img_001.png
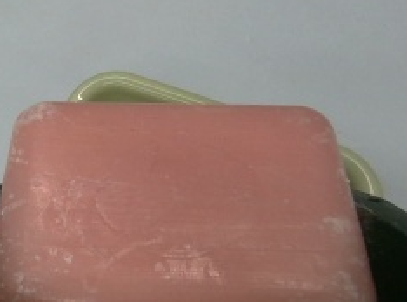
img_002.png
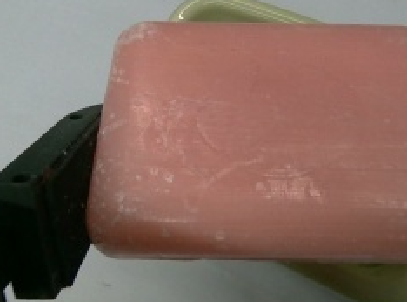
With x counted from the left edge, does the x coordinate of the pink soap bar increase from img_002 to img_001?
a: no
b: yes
a: no
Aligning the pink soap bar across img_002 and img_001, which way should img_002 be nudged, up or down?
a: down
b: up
a: down
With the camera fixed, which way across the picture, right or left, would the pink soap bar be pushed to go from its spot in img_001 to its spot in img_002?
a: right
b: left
a: right
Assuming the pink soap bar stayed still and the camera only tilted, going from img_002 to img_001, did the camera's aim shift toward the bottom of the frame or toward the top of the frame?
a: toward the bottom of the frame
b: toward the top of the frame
b: toward the top of the frame
